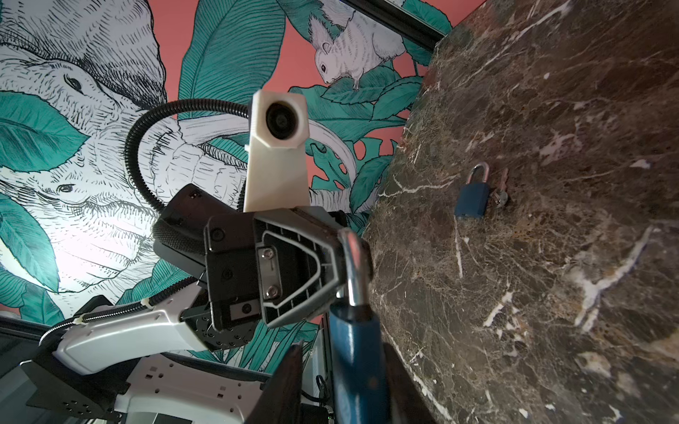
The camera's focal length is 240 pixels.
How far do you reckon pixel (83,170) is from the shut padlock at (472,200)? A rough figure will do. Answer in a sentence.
My estimate is 809 mm.
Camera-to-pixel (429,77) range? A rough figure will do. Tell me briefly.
528 mm from the camera.
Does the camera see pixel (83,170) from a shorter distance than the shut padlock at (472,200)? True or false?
false
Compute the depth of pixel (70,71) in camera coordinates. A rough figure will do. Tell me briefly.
Roughly 513 mm from the viewpoint.
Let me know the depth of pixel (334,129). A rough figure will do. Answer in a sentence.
It's about 616 mm away.
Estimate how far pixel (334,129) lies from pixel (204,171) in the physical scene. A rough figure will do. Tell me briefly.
Close to 342 mm.
